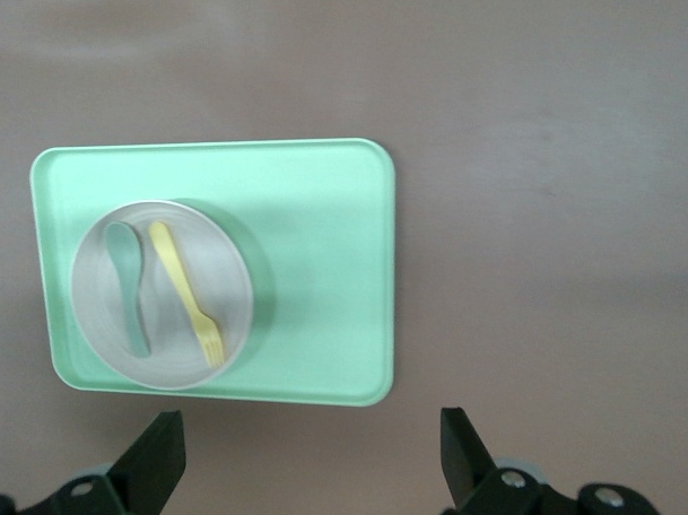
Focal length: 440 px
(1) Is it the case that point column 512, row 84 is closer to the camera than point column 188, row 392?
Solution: yes
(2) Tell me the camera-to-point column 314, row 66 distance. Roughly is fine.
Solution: The depth is 0.41 m.
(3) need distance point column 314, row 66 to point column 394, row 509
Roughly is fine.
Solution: Estimated: 0.46 m.
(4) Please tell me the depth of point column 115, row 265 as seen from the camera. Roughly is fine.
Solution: 0.45 m from the camera.
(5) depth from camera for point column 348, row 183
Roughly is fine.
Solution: It's 0.42 m away.
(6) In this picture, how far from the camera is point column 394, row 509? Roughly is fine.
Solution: The depth is 0.47 m.
